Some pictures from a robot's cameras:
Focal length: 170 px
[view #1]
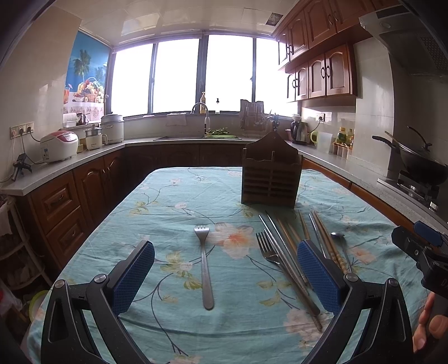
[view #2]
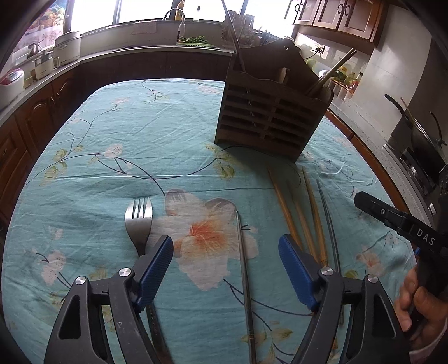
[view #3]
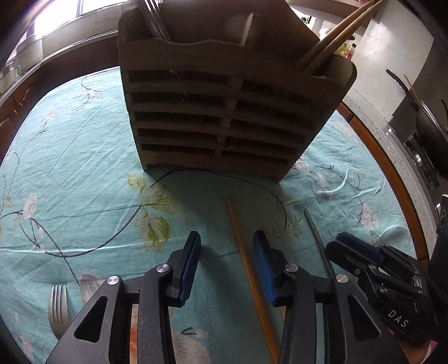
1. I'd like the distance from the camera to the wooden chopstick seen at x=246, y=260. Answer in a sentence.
The depth is 138 millimeters.
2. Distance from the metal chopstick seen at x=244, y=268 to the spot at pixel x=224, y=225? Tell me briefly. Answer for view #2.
Around 53 millimeters.
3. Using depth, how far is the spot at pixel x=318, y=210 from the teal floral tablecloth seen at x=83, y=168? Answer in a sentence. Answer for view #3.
It's about 267 millimeters.
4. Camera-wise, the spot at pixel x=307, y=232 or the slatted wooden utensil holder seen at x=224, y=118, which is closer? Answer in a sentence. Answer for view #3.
The slatted wooden utensil holder seen at x=224, y=118 is the nearer one.
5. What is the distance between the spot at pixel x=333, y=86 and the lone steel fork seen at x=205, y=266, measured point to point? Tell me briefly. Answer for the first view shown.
About 1606 millimeters.
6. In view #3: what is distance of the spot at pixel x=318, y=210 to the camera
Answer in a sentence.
The depth is 183 millimeters.
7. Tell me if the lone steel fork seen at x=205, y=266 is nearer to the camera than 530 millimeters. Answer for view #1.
Yes.
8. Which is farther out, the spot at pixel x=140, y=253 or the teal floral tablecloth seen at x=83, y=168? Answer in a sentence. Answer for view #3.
The teal floral tablecloth seen at x=83, y=168 is deeper.
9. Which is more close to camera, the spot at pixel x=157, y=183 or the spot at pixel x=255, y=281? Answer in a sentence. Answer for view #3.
The spot at pixel x=255, y=281 is nearer.
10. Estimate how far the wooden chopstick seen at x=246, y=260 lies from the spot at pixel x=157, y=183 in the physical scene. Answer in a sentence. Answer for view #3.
They're about 106 millimeters apart.
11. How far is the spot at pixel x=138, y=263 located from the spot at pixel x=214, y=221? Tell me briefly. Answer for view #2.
Approximately 117 millimeters.
